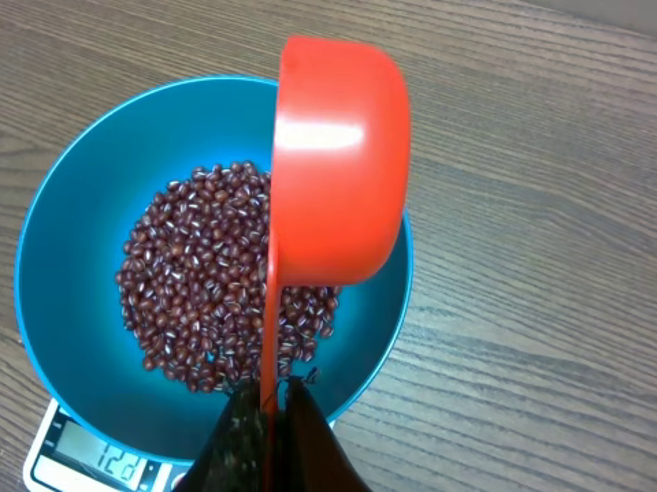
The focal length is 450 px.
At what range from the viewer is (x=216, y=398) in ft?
0.700

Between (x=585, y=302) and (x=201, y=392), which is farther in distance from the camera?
(x=585, y=302)

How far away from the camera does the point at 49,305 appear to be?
184mm

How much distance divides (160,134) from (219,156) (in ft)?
0.113

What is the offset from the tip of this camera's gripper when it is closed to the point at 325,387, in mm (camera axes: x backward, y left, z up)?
(-103, -8, -28)

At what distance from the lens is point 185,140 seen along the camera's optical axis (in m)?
0.229

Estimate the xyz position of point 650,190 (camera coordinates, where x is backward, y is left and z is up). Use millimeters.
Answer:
(-311, -210, 36)

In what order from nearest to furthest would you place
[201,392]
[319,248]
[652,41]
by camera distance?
[319,248]
[201,392]
[652,41]

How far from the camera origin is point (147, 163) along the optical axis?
0.745ft

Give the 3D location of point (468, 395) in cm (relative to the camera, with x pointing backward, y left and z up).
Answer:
(-26.7, -8.1, -8.7)

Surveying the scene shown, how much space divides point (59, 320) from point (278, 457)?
0.153 m

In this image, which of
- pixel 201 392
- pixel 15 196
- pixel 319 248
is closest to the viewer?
pixel 319 248

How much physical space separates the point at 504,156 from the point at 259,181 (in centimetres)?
17.4

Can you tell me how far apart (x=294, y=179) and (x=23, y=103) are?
330 mm

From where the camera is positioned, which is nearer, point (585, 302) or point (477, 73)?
point (585, 302)

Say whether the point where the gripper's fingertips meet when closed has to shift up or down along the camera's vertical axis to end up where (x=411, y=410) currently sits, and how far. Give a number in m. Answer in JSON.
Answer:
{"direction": "down", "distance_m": 0.061}

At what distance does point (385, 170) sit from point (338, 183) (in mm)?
10

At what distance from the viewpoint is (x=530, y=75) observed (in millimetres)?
334

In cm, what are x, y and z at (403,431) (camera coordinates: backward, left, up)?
(-25.9, -4.2, -10.6)

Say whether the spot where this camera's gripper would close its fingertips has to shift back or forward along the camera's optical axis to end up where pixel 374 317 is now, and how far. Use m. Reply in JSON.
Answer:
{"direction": "forward", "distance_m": 0.108}

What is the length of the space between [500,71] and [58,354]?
33.4 centimetres

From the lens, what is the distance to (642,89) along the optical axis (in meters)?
0.334

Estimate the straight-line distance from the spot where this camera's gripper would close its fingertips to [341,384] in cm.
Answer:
9.5

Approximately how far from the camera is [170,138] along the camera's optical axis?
0.734 feet

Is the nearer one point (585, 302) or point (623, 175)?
point (585, 302)

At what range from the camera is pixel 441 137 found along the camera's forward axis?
1.038ft

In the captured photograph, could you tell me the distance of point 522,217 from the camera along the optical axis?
30.1cm
